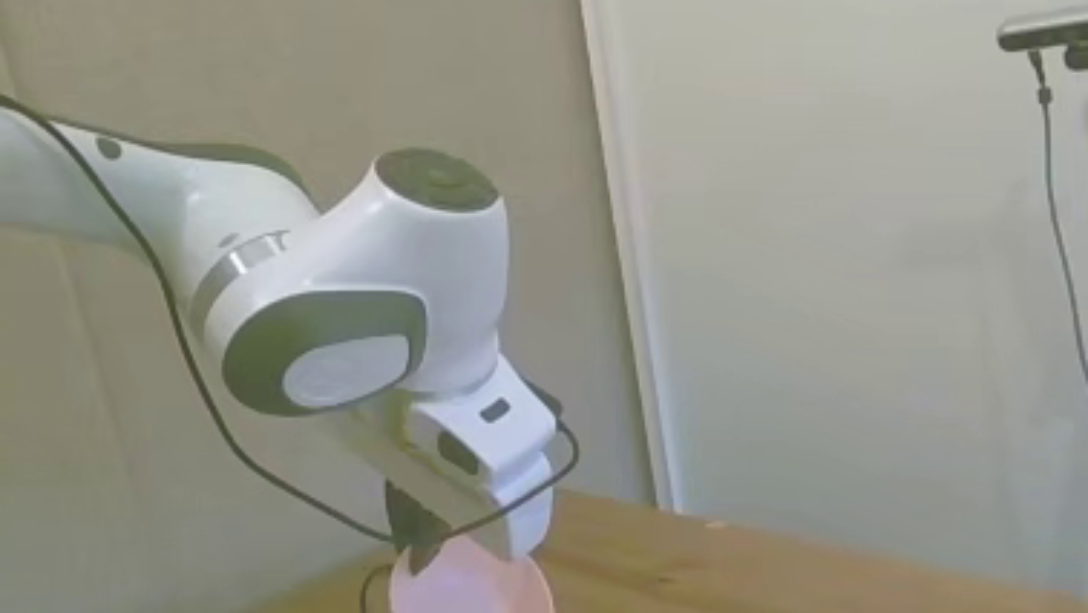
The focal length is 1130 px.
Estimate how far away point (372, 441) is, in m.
0.775
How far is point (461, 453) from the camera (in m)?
0.694
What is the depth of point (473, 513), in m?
0.745
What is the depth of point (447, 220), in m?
0.613
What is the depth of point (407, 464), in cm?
76.4
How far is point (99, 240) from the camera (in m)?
0.620
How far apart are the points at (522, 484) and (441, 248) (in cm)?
17.2
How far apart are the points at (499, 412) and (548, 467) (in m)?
0.053
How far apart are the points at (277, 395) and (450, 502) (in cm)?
18.3
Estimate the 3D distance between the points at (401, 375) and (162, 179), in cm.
16.7
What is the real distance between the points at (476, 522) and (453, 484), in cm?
2.9
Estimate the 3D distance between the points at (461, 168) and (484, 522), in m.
0.237
